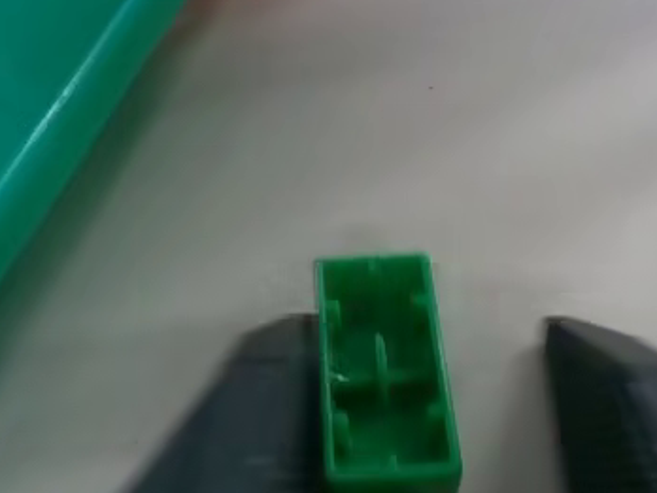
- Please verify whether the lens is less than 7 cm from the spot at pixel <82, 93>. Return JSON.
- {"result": false}
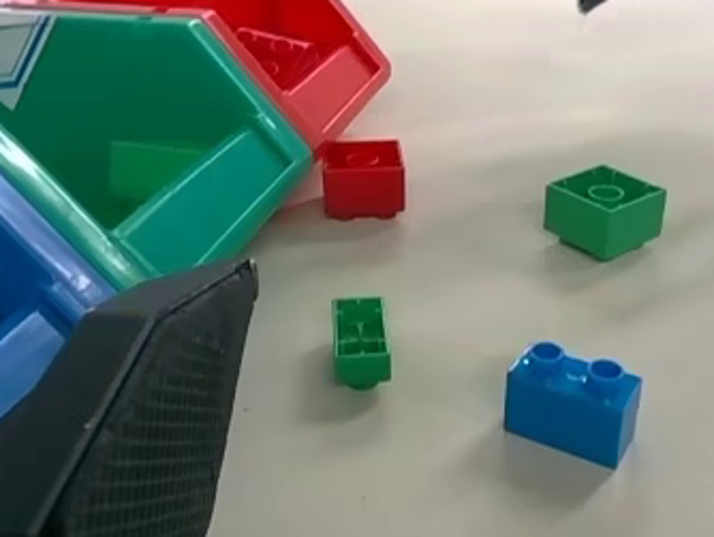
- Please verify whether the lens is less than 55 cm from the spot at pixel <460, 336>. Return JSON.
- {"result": true}
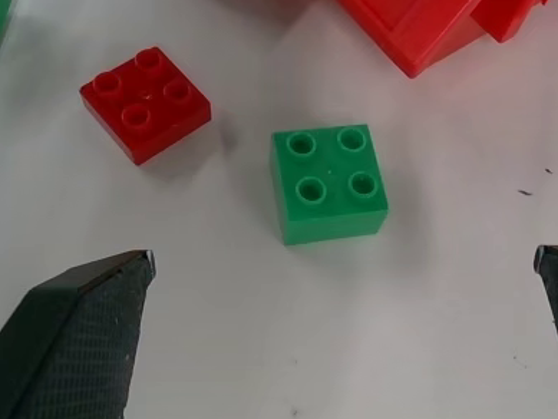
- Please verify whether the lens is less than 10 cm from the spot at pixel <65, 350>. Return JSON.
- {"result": true}
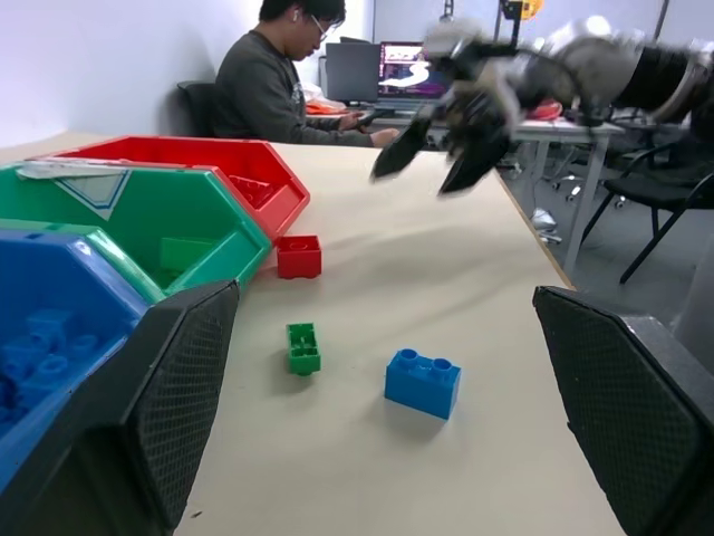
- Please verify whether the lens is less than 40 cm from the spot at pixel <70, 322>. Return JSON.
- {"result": true}
